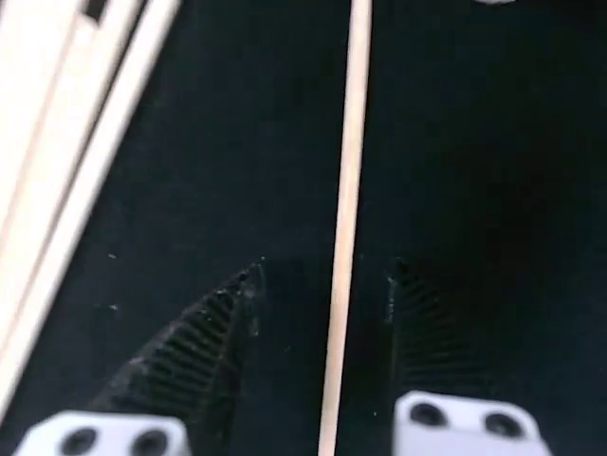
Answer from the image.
Question: Give the depth of point (497, 62) relative to the camera. Give it in inches. Just the number.
Answer: 5.3

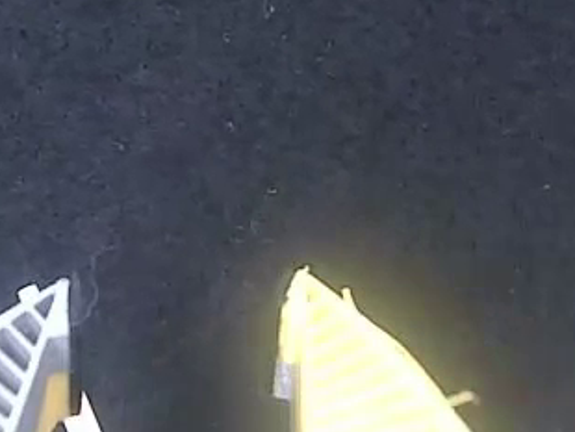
Question: Give the depth of point (132, 330) relative to the camera. Give it in inches. Just the number.
Answer: 6.5

